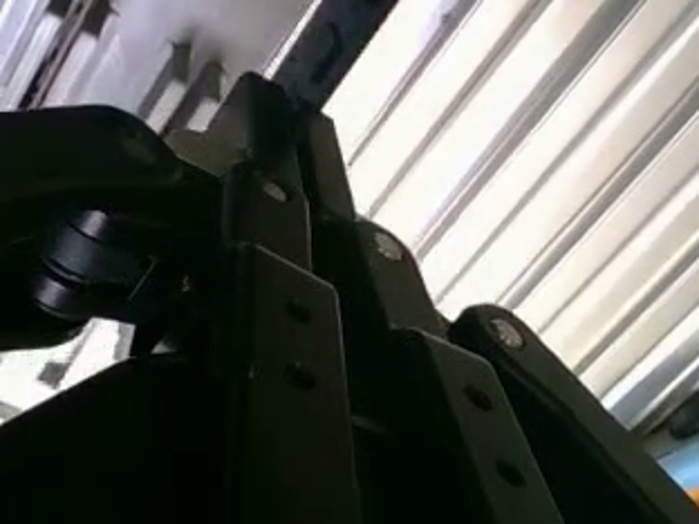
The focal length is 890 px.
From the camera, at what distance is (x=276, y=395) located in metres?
0.08

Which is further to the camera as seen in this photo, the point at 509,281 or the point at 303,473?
the point at 509,281

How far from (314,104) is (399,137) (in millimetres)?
126

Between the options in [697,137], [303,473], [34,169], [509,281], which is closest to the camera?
[303,473]

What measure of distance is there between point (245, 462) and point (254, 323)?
0.75 inches

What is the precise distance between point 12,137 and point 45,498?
0.04m

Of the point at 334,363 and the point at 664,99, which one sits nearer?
the point at 334,363

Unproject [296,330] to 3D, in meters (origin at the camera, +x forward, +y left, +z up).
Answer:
(0.089, 0.005, -0.007)

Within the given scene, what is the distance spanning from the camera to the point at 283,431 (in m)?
0.07

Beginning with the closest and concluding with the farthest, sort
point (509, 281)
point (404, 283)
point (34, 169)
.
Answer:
point (34, 169) → point (404, 283) → point (509, 281)

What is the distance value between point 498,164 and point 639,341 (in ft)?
0.30

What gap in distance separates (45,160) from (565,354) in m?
0.26

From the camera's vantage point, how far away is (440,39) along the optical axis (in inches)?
10.01

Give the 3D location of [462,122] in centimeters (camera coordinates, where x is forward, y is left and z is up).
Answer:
(27.0, -3.4, 4.2)

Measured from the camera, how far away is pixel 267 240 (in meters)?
0.10

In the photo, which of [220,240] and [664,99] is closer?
[220,240]

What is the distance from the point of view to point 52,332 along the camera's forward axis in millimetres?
102

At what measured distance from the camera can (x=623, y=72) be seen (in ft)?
0.88

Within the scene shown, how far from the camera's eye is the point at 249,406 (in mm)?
75

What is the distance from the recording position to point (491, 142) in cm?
27.5

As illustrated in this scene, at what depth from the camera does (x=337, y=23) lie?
0.487ft

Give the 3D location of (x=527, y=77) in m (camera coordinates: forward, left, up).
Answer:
(0.265, -0.052, 0.055)

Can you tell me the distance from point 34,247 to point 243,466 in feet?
0.15
